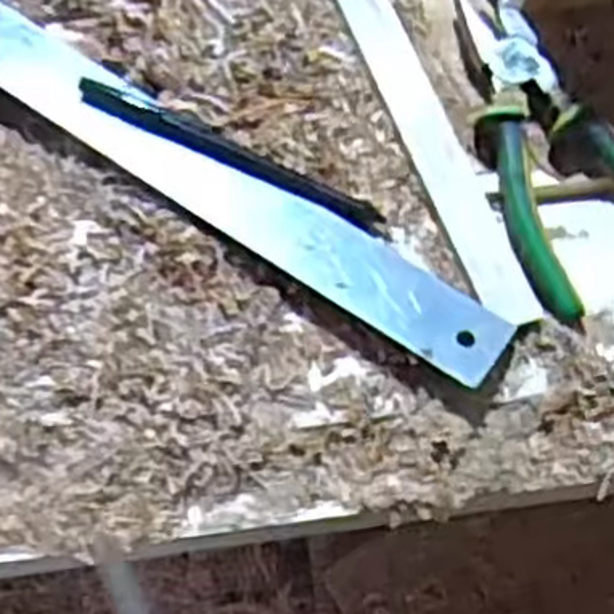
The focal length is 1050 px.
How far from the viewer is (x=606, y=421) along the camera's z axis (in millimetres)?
457

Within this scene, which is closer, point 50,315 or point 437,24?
point 50,315

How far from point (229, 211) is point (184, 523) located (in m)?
0.138

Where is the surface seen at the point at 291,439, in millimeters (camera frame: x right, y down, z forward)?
(-7, 57, 450)

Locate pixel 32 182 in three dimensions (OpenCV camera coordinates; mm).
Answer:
(-124, -56, 483)

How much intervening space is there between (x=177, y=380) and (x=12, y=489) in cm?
8.1

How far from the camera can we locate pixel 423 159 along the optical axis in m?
0.485

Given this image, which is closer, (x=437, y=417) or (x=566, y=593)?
(x=437, y=417)

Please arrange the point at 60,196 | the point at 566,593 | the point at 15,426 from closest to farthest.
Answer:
the point at 15,426, the point at 60,196, the point at 566,593

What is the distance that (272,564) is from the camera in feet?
2.701

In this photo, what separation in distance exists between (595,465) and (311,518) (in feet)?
0.414

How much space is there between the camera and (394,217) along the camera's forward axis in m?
0.481

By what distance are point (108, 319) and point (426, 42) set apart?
202 mm

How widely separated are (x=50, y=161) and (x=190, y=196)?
0.070 meters

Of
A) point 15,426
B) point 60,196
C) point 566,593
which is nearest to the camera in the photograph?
point 15,426

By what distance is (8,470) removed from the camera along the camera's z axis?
0.435m

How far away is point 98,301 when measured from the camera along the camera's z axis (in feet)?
1.509

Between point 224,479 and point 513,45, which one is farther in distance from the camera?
point 513,45

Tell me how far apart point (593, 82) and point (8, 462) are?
321 mm

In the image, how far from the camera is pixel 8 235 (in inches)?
18.36

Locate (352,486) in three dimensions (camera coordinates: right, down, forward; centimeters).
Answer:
(2.0, 7.7, 44.9)

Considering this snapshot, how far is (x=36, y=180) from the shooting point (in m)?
0.484

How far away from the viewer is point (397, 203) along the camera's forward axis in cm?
48.3
